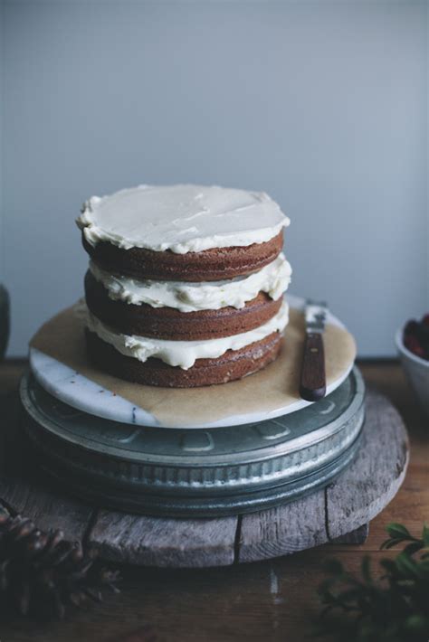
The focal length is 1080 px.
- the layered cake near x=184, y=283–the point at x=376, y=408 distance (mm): 242
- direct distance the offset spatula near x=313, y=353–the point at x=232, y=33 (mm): 360
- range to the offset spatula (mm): 894
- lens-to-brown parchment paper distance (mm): 831
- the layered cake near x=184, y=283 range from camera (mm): 822
